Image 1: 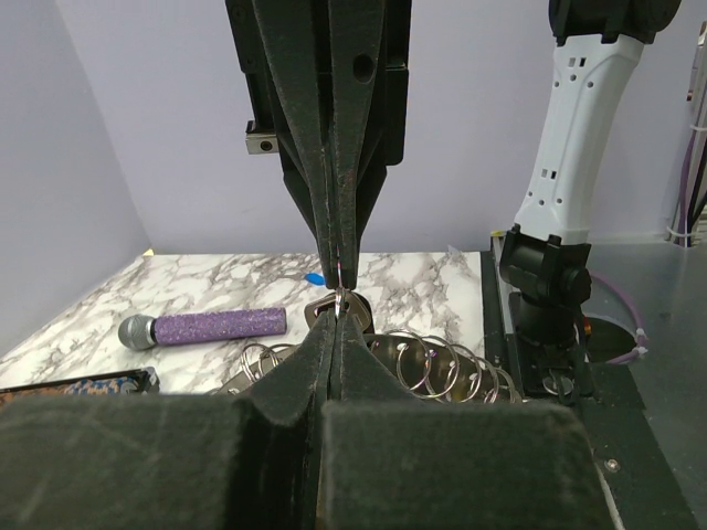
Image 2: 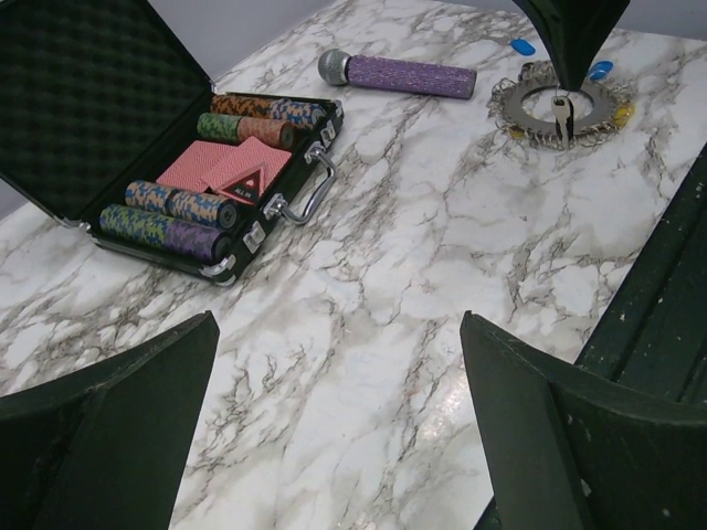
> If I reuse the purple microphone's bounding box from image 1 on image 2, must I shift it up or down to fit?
up
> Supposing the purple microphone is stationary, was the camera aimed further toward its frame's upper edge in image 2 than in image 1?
no
